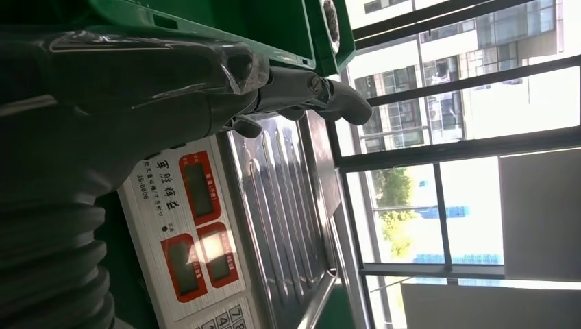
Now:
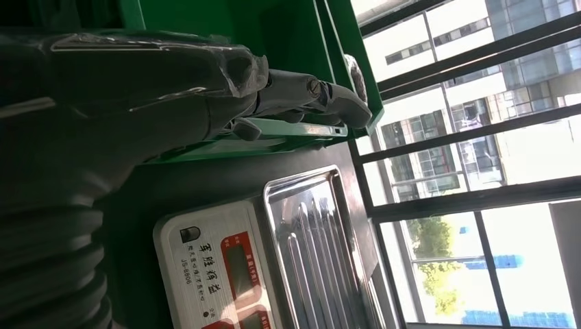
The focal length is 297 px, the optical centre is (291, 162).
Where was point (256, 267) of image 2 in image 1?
[216, 186]
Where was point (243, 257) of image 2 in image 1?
[202, 176]
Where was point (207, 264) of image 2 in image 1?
[164, 181]
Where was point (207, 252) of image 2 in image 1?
[165, 169]
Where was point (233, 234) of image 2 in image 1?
[192, 152]
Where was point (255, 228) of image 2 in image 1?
[215, 149]
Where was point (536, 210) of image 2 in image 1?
[487, 162]
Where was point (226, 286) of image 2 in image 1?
[185, 202]
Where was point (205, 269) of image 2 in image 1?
[163, 185]
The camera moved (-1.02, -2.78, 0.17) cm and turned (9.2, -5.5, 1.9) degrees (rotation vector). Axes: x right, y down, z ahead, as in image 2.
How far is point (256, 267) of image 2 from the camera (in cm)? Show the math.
In image 1: (216, 186)
Lens distortion: small
Without the rotation = (216, 186) rotated by (-9.2, 5.5, -1.9) degrees = (246, 236)
Parallax in y = 236 − 267 = -31 px
Pixels from centre = 236 − 162 = 74 px
Depth = (focal length × move down − pixels from centre × move ahead) / parallax = (297 × (-2.78) − 74 × 0.17) / (-31) = (-825.66 − 12.58) / (-31) = -838.24 / (-31) = 27.0 cm
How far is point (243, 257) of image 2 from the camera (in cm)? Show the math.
In image 1: (202, 176)
Lens distortion: small
Without the rotation = (202, 176) rotated by (-9.2, 5.5, -1.9) degrees = (232, 226)
Parallax in y = 226 − 257 = -31 px
Pixels from centre = 226 − 162 = 64 px
Depth = (focal length × move down − pixels from centre × move ahead) / parallax = (297 × (-2.78) − 64 × 0.17) / (-31) = (-825.66 − 10.88) / (-31) = -836.54 / (-31) = 27.0 cm
